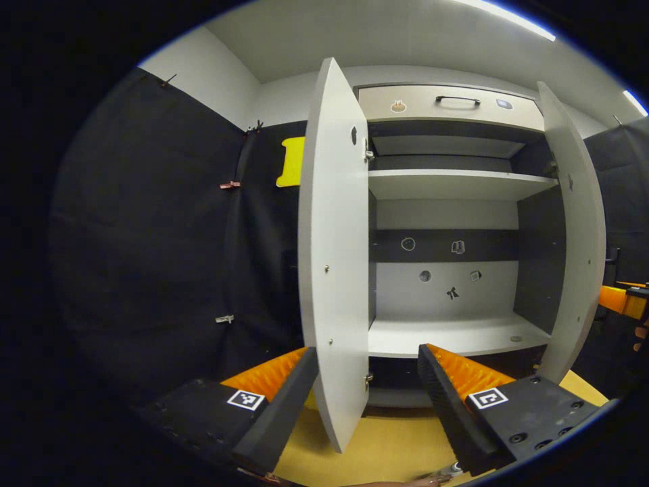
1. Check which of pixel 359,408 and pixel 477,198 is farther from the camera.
pixel 477,198
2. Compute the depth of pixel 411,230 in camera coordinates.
about 658 millimeters
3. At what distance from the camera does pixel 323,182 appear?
about 223 millimeters
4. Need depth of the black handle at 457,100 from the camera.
about 354 millimeters
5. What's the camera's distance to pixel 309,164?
about 204 millimeters
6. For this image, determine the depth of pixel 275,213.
about 1031 millimeters
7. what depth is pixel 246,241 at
about 1048 millimeters
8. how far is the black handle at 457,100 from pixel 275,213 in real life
about 909 millimeters
